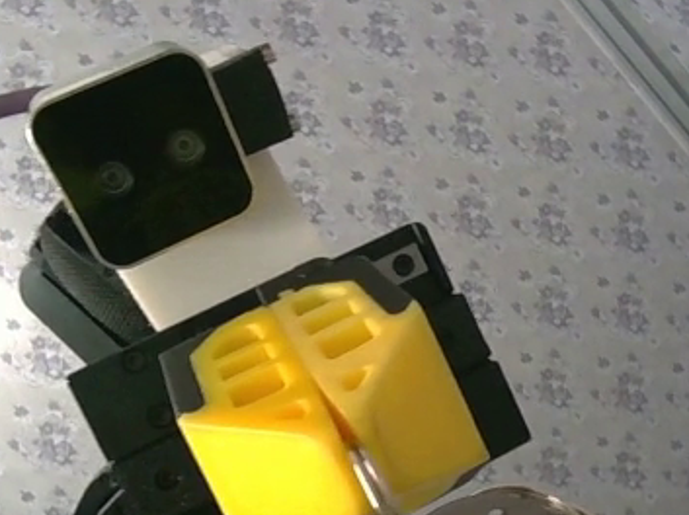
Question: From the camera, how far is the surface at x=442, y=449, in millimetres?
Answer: 130 millimetres.

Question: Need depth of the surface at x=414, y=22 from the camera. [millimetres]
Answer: 794 millimetres.

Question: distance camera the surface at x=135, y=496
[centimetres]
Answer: 18.7 centimetres.

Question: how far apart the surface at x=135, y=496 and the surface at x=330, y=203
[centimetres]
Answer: 61.0 centimetres.

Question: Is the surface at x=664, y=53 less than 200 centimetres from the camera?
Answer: Yes.

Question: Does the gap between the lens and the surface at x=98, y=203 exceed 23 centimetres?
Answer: No.

